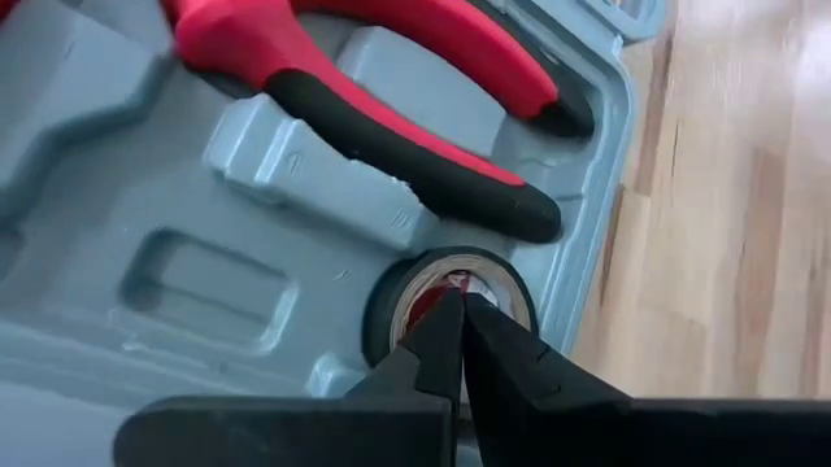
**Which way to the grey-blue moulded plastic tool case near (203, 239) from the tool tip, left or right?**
left

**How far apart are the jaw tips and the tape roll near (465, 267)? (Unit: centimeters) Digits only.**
1.2

